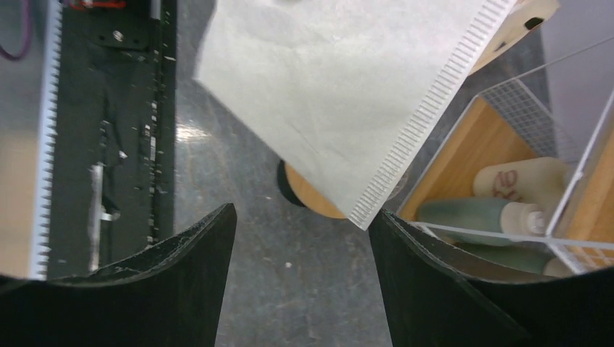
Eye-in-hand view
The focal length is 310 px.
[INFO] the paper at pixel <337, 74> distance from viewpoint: 11.3 cm
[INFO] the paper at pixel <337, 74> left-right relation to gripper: Right
